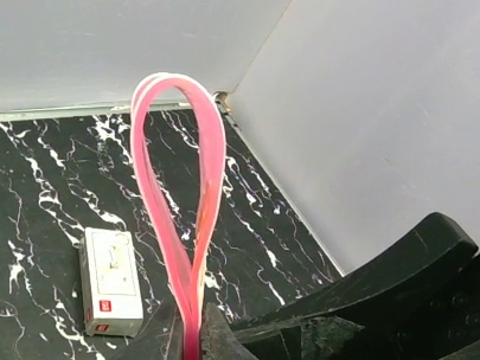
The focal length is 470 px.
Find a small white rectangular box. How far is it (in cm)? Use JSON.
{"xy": [113, 304], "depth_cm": 46.9}
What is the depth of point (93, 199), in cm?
58.1
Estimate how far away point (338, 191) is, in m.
0.749
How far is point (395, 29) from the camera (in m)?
0.627
